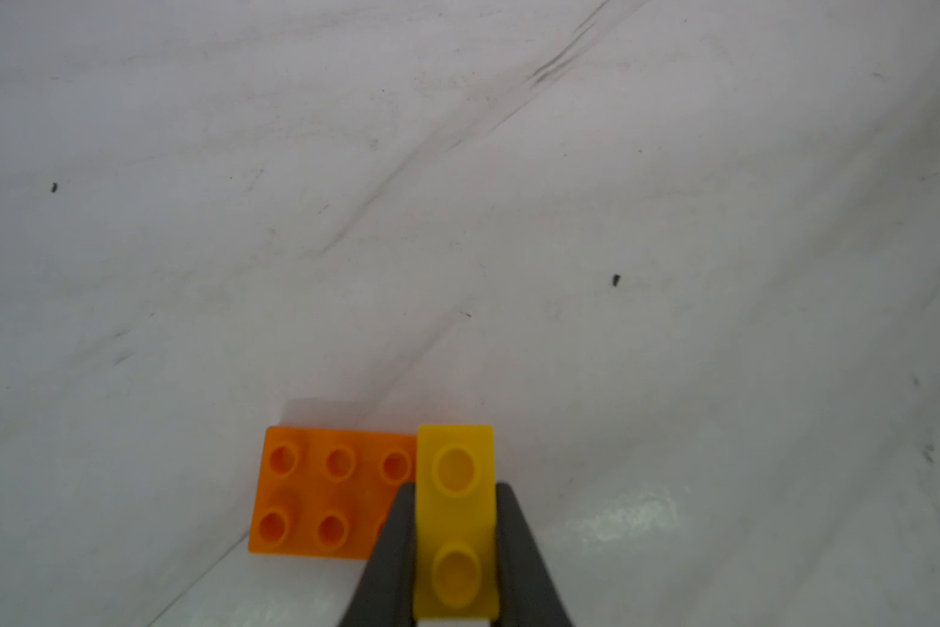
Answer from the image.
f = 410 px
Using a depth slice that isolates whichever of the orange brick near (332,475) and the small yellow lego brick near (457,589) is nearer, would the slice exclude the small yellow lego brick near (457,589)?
No
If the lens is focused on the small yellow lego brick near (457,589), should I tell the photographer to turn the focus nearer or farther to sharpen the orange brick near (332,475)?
Farther
